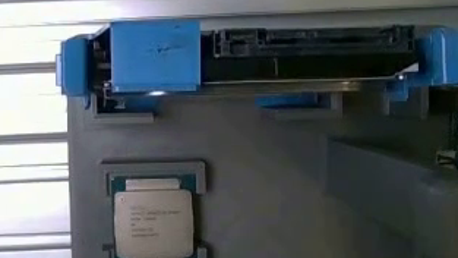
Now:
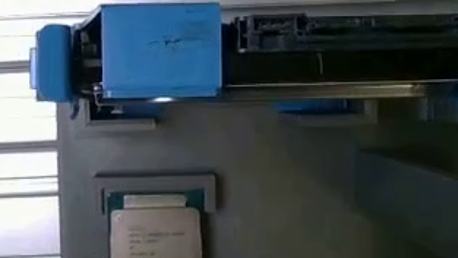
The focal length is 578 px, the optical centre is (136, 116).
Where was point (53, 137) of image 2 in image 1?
[64, 129]
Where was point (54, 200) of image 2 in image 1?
[65, 184]
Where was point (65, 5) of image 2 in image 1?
[76, 13]
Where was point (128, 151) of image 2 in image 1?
[129, 141]
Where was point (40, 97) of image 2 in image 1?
[64, 93]
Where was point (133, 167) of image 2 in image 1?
[134, 155]
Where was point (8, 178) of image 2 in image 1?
[24, 165]
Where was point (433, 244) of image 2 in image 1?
[383, 214]
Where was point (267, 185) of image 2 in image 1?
[250, 171]
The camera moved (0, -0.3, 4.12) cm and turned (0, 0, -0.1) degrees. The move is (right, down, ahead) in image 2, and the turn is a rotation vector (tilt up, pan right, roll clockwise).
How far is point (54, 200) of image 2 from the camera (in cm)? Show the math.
Match in image 1: (65, 184)
Lens distortion: small
Corrected for the turn = (65, 184) rotated by (0, 0, 0.1) degrees = (65, 184)
Shift in y = 184 - 200 = -16 px
Pixels from centre = 184 - 116 = 68 px
Depth = (focal length × move down - pixels from centre × move ahead) / shift = (578 × (-0.3) - 68 × 4.12) / (-16) = (-173.4 - 280.16) / (-16) = -453.56 / (-16) = 28.3 cm
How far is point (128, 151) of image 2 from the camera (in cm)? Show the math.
Match in image 1: (129, 141)
Lens distortion: small
Corrected for the turn = (129, 141) rotated by (0, 0, 0.1) degrees = (129, 141)
Shift in y = 141 - 151 = -10 px
Pixels from centre = 141 - 116 = 25 px
Depth = (focal length × move down - pixels from centre × move ahead) / shift = (578 × (-0.3) - 25 × 4.12) / (-10) = (-173.4 - 103) / (-10) = -276.4 / (-10) = 27.6 cm
